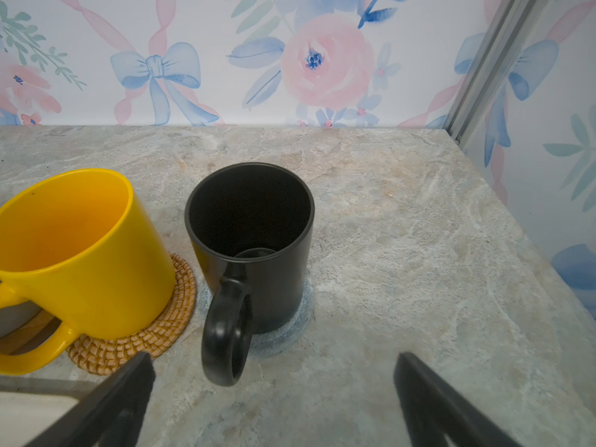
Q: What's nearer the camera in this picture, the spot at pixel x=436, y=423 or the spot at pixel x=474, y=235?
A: The spot at pixel x=436, y=423.
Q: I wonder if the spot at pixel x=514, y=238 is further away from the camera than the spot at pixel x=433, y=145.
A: No.
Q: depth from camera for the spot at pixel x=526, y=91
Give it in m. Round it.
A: Roughly 0.36 meters.
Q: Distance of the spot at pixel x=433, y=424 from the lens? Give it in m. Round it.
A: Roughly 0.08 meters.
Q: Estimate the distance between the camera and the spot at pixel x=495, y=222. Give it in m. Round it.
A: Roughly 0.30 meters.
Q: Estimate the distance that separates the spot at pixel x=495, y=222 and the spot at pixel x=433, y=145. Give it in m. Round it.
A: Roughly 0.15 meters.
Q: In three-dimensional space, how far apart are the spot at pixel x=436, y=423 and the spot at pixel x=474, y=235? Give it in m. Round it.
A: Roughly 0.26 meters.
